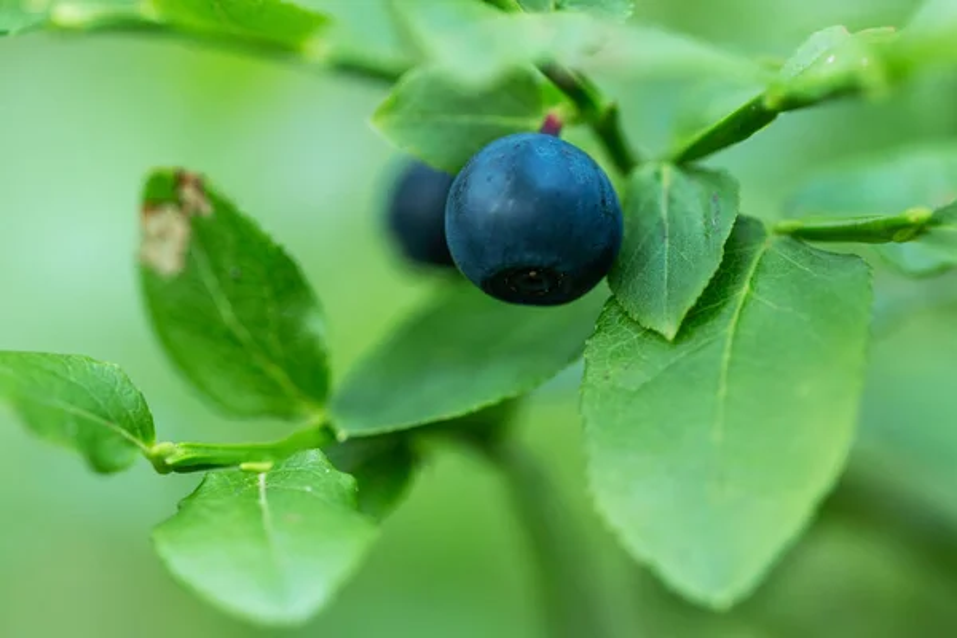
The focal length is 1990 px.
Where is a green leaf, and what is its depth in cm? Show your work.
Pixel: (729, 412)
Edges: (653, 565), (812, 249)
Apparent size = √((812 - 653)² + (565 - 249)²) = 354 px
True size ≈ 1.5 cm
Distance = focal length × true size / apparent size = 1990 × 1.5 / 354 = 8.4 cm
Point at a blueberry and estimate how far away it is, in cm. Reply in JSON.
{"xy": [533, 220], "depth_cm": 8.9}
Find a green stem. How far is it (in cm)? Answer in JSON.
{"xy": [235, 452], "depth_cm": 9.5}
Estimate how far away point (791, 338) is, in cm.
8.7
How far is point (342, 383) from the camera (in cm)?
10.9
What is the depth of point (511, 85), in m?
0.10
